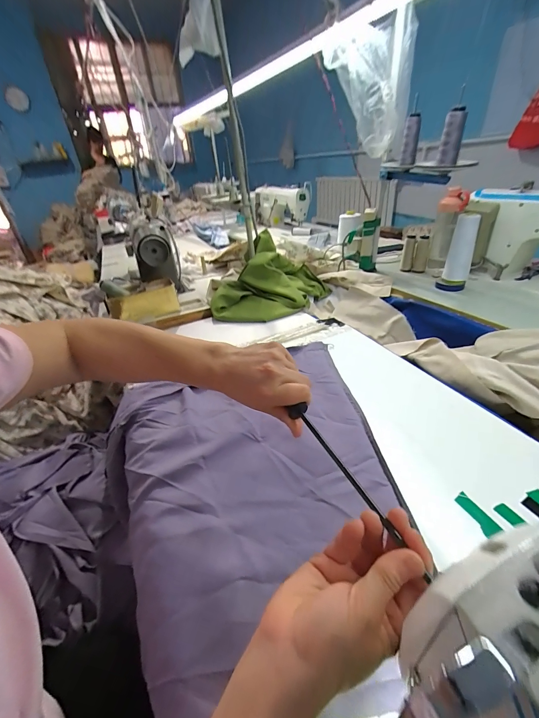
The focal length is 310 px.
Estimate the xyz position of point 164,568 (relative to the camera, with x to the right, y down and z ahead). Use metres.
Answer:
(-0.115, 0.230, 0.342)

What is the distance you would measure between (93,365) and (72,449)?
1.482 ft

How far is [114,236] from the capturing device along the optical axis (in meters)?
1.784

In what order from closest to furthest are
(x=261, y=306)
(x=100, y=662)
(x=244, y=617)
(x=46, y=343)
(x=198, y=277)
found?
(x=244, y=617) < (x=46, y=343) < (x=100, y=662) < (x=261, y=306) < (x=198, y=277)

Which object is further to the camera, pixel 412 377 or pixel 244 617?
pixel 412 377

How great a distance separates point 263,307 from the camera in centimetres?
86.2

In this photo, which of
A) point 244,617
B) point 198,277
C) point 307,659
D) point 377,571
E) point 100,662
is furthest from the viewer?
point 198,277

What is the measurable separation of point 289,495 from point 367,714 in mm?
193

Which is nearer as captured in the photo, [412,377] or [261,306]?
[412,377]

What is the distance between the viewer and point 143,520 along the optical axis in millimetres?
397

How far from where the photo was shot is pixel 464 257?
84.4cm

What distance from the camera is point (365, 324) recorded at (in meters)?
0.907

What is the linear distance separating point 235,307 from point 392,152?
22.39 inches

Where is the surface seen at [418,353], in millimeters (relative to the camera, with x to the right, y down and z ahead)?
(302, -10, 635)

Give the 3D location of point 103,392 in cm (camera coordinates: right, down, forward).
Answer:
(-72.9, 14.6, 137.6)

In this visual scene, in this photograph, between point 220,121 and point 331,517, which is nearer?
point 331,517

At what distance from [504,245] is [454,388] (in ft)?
1.815

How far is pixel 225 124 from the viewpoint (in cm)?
167.3

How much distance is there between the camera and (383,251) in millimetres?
1246

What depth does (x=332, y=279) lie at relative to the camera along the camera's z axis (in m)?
0.996

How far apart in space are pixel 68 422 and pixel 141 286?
28.16 inches

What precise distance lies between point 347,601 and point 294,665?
46 millimetres

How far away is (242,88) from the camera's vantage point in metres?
1.382
